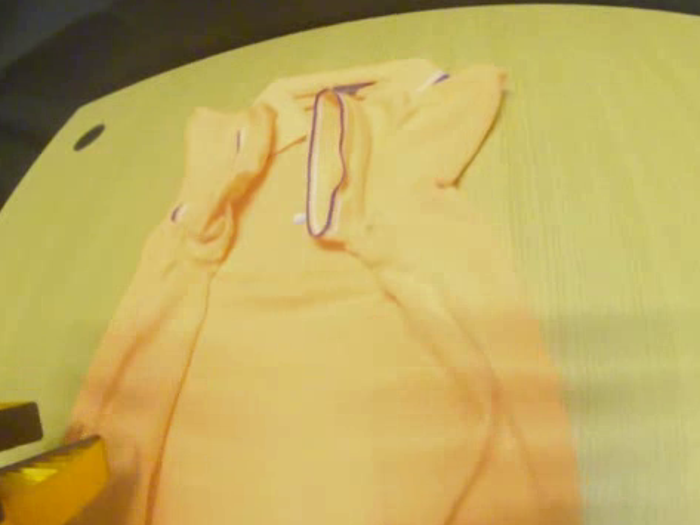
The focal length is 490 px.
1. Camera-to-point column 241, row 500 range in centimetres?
19.5
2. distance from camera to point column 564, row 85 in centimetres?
33.3
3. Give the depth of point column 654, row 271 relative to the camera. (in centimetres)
20.4
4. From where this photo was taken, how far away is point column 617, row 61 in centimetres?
34.4
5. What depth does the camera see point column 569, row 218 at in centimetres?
24.2
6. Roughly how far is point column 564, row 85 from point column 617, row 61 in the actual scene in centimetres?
8.1
